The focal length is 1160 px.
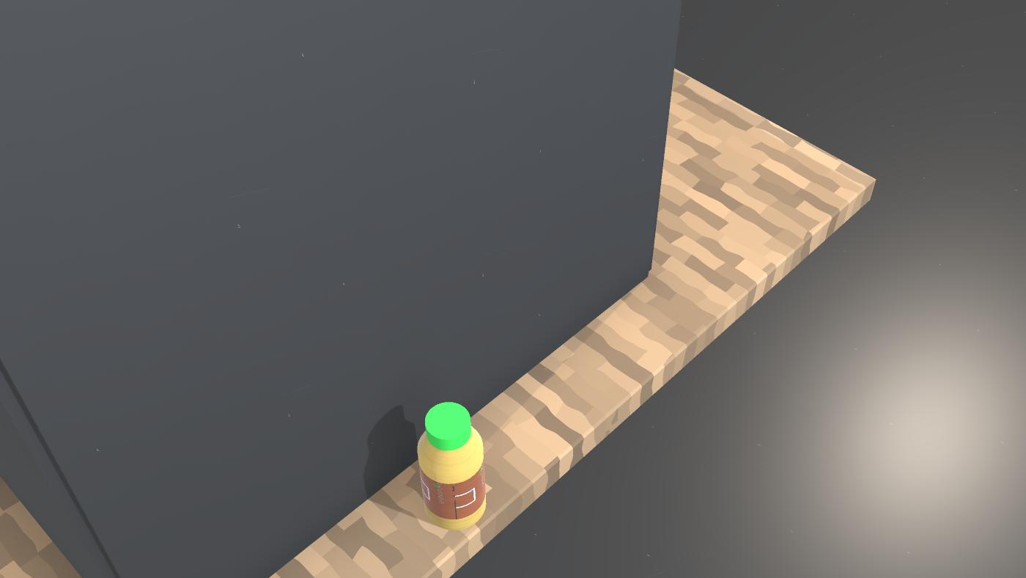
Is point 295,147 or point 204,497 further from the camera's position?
point 204,497

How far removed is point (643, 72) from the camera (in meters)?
0.797

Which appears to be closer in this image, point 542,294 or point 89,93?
point 89,93

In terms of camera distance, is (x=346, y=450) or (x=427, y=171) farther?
(x=346, y=450)

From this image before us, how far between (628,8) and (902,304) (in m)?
1.365

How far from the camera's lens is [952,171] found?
2.175 metres

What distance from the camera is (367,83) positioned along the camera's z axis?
1.974ft

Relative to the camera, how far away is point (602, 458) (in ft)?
5.772

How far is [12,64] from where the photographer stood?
1.476ft

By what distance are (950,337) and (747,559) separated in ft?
1.838

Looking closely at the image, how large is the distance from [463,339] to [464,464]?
9.3cm

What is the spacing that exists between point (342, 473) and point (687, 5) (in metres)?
1.959

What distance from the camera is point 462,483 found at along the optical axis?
2.562 ft

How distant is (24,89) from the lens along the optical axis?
460mm

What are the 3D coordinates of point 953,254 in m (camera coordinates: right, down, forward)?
(0.772, -0.060, 2.032)

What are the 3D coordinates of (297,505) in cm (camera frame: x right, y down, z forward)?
(-14.4, 14.5, 77.7)

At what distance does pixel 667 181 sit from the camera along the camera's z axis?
106.2cm
